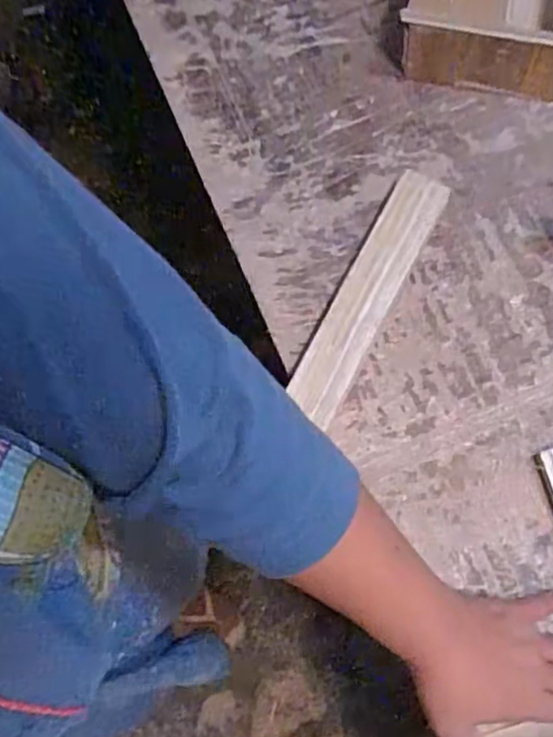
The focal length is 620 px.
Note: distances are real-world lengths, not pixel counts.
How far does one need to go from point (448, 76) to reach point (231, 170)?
0.664 ft

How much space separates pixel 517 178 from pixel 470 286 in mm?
108

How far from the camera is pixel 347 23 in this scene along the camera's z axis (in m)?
0.600

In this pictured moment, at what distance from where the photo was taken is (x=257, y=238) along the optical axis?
21.43 inches

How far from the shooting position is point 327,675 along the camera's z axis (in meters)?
1.074

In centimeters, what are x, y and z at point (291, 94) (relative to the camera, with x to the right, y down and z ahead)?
(2.3, -23.2, 58.2)

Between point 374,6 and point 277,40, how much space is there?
3.64 inches

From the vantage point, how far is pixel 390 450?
46.6 centimetres

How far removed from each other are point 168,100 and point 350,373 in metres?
0.303

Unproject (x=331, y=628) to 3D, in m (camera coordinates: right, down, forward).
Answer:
(0.108, 0.484, 1.093)

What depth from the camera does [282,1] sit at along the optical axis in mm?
610

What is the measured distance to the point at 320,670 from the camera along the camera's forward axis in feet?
3.550

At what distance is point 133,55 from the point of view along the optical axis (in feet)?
2.070

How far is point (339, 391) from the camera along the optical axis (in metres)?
0.481

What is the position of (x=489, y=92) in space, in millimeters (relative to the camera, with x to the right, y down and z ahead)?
(191, -235, 547)

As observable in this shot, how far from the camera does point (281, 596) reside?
1119mm
